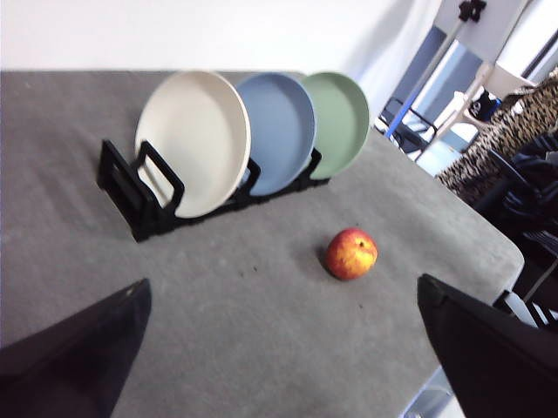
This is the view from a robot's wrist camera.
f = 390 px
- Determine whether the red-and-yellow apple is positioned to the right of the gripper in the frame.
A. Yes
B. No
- A
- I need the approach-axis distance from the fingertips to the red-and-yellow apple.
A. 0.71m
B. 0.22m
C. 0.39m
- C
